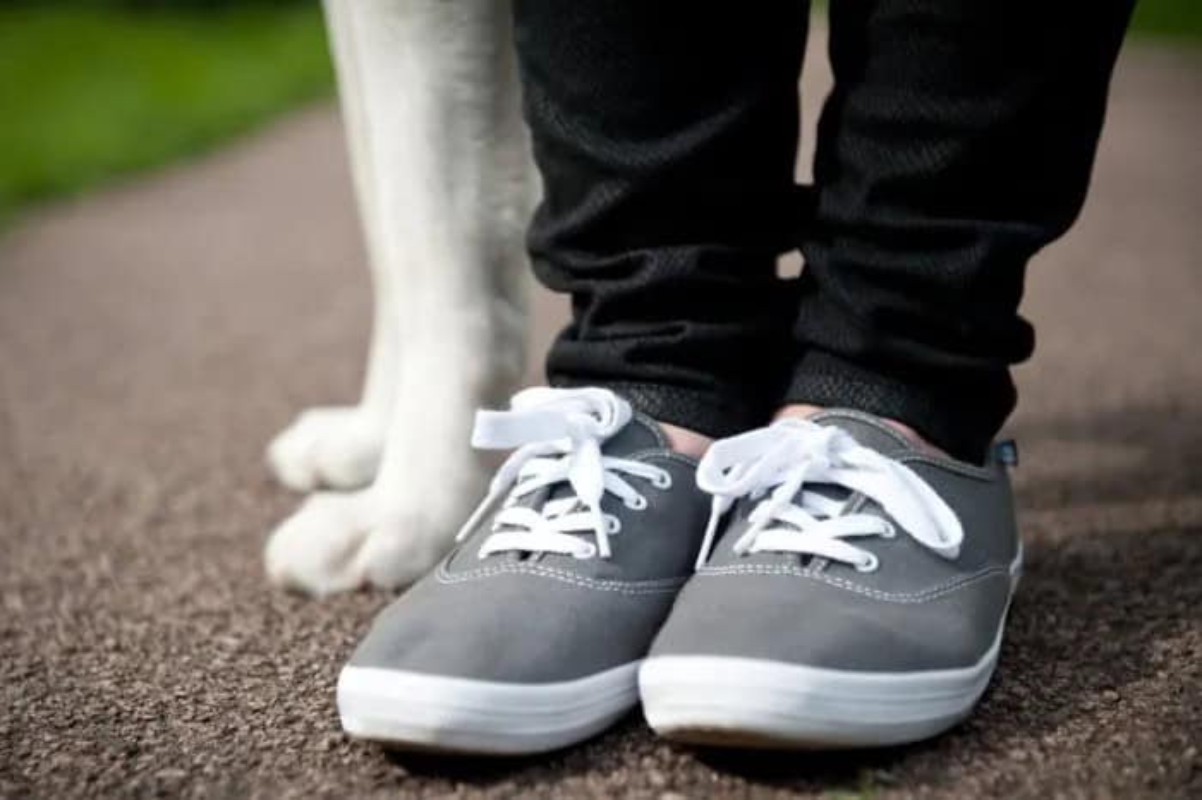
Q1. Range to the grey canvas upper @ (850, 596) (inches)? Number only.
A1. 28.7

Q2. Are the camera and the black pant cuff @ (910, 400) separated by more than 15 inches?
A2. Yes

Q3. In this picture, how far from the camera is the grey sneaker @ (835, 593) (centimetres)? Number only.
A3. 72.9

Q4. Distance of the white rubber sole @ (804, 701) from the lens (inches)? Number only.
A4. 27.3

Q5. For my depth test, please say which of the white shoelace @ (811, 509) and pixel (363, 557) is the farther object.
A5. pixel (363, 557)

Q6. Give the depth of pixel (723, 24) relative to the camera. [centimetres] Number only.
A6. 77.3

